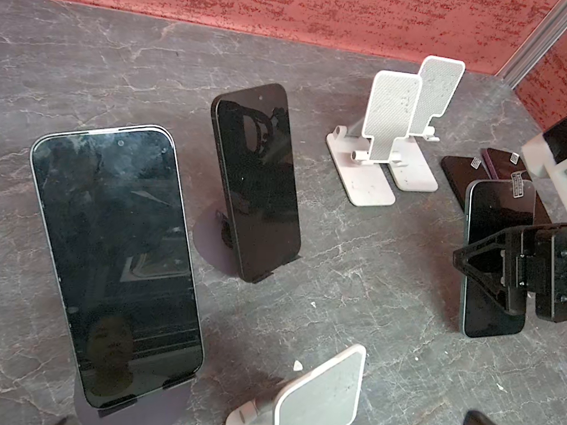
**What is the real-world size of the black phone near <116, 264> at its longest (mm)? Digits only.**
145

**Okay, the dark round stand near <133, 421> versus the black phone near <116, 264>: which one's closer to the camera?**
black phone

